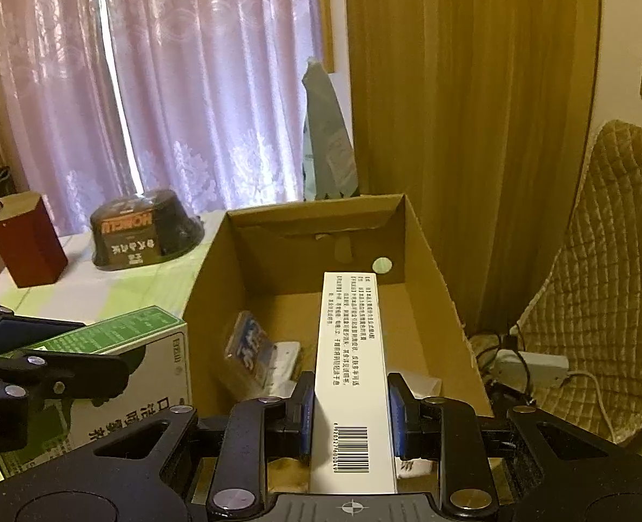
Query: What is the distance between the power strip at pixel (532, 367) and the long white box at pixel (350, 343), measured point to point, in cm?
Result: 69.7cm
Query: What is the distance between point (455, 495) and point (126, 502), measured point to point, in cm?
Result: 5.3cm
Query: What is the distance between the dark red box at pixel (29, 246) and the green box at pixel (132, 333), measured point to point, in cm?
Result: 58.6cm
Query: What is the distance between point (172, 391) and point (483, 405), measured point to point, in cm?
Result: 17.5cm
